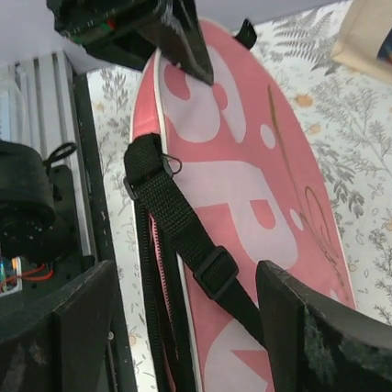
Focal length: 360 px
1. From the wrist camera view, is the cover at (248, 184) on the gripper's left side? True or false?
false
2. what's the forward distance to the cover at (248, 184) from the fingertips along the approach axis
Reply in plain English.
81 millimeters forward.
